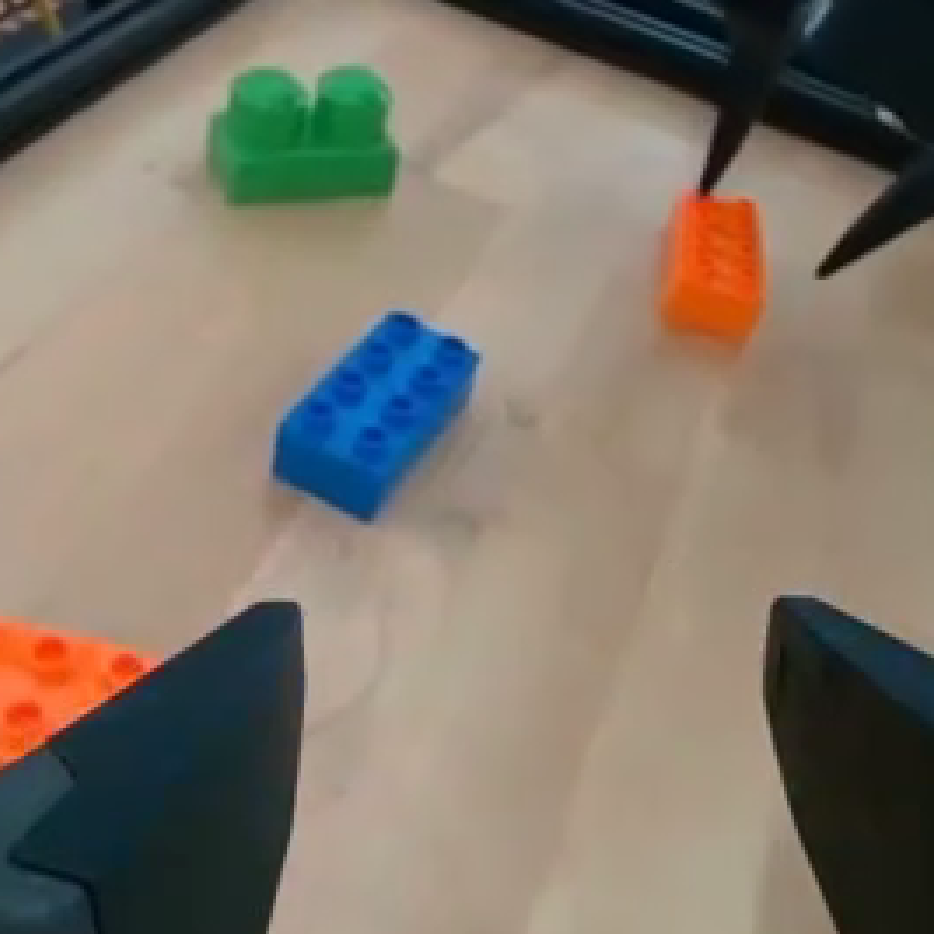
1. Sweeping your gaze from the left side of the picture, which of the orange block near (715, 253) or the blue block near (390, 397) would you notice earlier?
the blue block
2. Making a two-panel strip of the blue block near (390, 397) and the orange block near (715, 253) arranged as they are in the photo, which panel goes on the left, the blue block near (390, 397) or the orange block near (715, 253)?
the blue block
